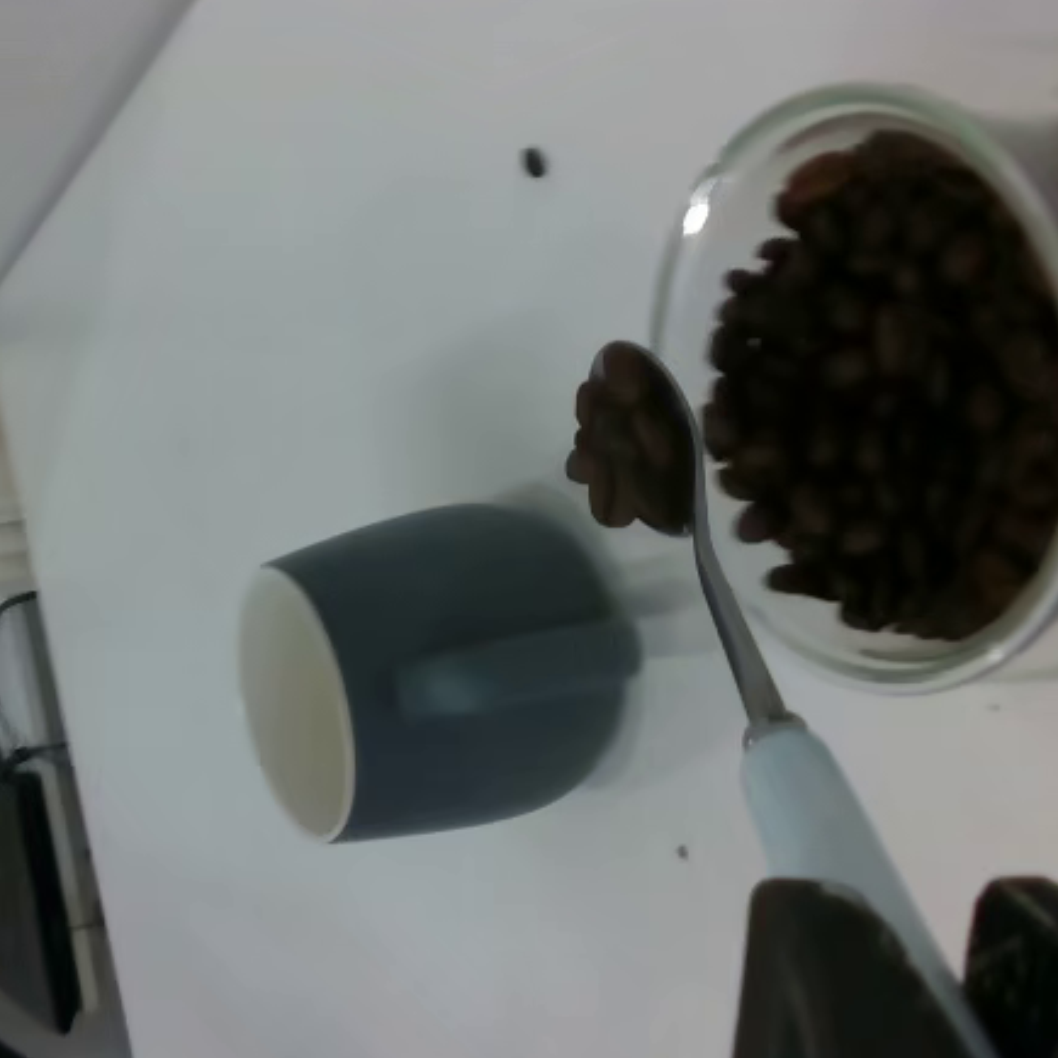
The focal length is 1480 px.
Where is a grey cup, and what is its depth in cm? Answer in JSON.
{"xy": [439, 657], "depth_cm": 36.6}
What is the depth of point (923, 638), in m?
0.230
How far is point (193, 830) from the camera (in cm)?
79.4
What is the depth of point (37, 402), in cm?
91.0
